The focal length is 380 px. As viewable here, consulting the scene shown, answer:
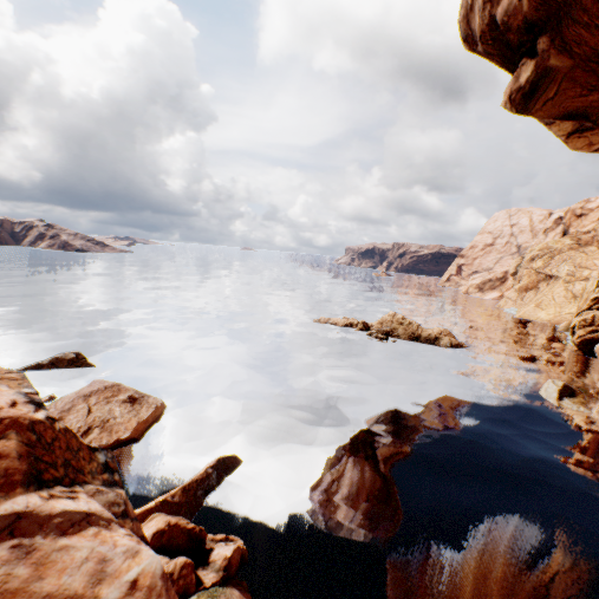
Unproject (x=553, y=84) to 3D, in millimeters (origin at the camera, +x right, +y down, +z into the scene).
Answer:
(12634, -10656, 18353)

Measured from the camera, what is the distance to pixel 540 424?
830 inches

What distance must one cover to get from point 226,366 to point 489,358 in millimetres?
24513

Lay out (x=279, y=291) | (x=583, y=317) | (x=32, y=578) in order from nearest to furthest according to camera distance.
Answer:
(x=32, y=578) < (x=583, y=317) < (x=279, y=291)

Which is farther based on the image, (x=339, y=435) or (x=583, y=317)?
(x=583, y=317)

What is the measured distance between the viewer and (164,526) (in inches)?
390

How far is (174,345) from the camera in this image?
3143 cm

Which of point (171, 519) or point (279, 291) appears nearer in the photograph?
point (171, 519)

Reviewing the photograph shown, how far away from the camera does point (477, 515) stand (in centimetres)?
1311

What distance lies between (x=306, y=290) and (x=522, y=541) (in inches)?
2671

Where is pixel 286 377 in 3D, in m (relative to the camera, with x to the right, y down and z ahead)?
(-0.84, 5.36, 25.83)

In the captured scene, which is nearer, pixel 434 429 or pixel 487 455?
pixel 487 455

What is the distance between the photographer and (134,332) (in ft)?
113

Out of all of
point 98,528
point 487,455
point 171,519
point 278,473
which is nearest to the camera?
point 98,528

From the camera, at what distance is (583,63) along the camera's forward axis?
16.9 metres

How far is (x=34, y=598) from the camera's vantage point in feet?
12.7

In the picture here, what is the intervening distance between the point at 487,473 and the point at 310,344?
68.5 feet

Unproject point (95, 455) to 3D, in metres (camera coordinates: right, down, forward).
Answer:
(-3.17, 2.44, 6.01)

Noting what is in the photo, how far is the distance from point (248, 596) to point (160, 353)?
21.8 metres

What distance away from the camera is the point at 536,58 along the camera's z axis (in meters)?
18.4

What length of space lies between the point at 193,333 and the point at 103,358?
9530 mm

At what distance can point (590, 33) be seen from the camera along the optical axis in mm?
15447

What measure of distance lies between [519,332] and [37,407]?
55486 mm
